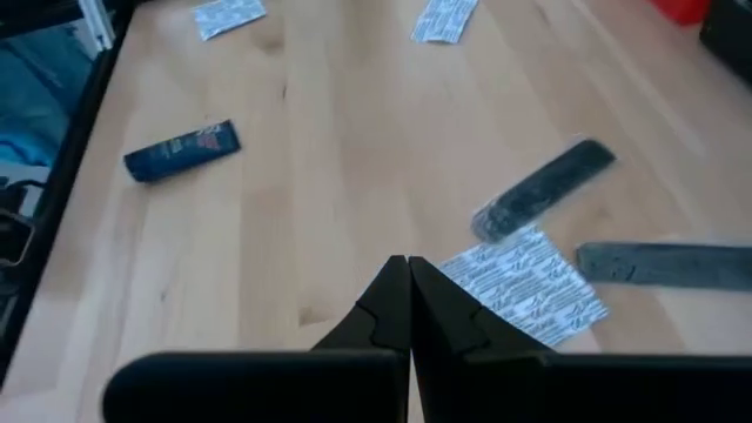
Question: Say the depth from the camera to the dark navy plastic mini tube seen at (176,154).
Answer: Measured from the camera, the dark navy plastic mini tube seen at (176,154) is 0.36 m away.

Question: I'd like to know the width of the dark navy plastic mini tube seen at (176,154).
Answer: To fit around the dark navy plastic mini tube seen at (176,154), the fingers should spread 0.03 m.

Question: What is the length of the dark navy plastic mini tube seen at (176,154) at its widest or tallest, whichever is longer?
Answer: The true length of the dark navy plastic mini tube seen at (176,154), not its pixel size, is 0.10 m.

